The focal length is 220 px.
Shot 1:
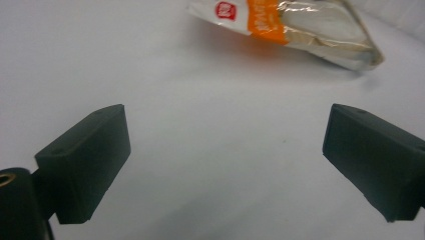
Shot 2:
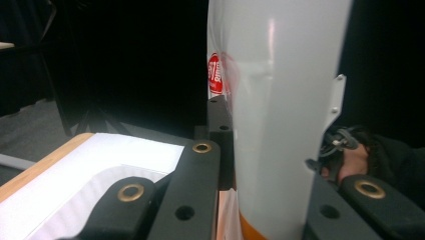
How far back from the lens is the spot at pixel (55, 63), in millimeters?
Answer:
~1148 millimeters
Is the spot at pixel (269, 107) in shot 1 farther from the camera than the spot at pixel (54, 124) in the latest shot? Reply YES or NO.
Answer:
NO
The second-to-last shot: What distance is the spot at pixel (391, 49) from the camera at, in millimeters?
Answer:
~244 millimeters
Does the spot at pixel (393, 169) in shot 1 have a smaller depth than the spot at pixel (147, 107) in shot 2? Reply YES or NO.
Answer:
YES
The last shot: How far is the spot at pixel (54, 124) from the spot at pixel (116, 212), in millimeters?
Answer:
~2157 millimeters
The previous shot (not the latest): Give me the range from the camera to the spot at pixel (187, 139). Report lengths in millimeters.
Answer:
~153 millimeters
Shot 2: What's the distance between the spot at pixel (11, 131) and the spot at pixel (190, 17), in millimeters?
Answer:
~1761 millimeters
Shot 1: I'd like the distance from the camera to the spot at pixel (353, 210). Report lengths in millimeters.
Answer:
~130 millimeters
